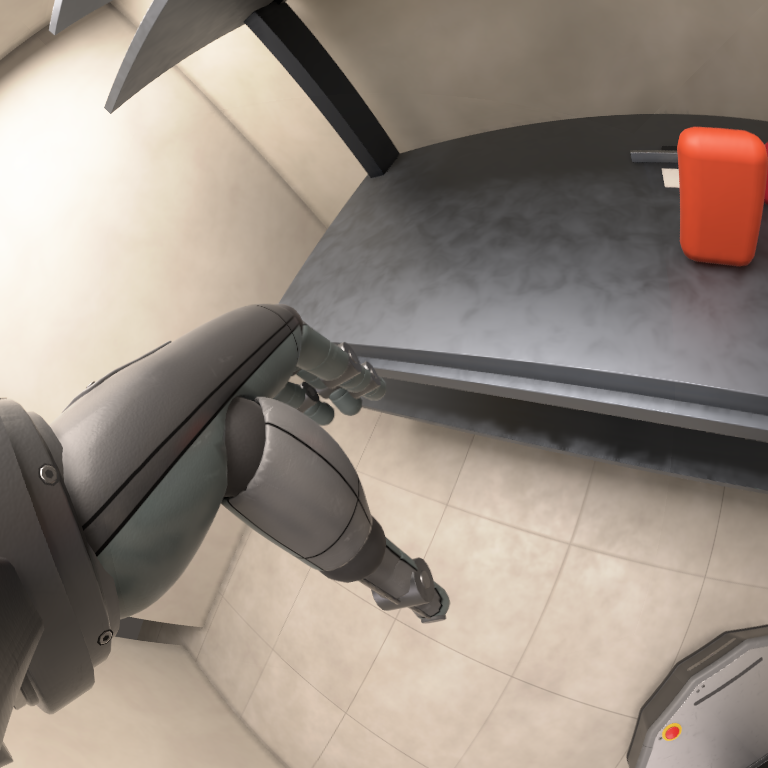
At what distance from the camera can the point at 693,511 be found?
773 millimetres

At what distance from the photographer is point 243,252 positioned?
4.930 feet

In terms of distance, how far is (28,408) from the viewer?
88.5 cm

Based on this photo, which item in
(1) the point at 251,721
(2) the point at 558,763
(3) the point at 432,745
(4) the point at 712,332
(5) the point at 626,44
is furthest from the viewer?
(1) the point at 251,721

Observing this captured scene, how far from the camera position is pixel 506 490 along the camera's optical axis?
45.24 inches

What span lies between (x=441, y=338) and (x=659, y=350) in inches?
13.51

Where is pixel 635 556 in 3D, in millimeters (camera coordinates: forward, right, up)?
(819, 729, -500)

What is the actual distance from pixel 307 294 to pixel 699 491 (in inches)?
49.95

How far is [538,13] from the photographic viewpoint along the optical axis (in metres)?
0.541

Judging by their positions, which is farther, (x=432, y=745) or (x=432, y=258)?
(x=432, y=745)

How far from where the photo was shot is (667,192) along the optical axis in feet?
1.580

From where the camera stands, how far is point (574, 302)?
19.64 inches

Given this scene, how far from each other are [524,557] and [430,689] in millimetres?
543

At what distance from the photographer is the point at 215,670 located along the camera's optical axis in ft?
4.355

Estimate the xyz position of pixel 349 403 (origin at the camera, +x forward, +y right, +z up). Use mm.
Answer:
(238, -22, -13)

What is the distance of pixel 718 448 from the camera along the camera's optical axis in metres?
0.552

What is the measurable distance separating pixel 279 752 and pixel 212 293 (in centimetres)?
201.1

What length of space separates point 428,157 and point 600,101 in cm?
56.2

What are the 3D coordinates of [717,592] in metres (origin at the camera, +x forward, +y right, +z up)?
(0.614, 0.934, -0.584)

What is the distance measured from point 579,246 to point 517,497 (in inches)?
33.13

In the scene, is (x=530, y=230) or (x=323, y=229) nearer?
(x=530, y=230)

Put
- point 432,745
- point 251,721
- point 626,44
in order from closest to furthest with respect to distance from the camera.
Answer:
point 626,44 → point 432,745 → point 251,721
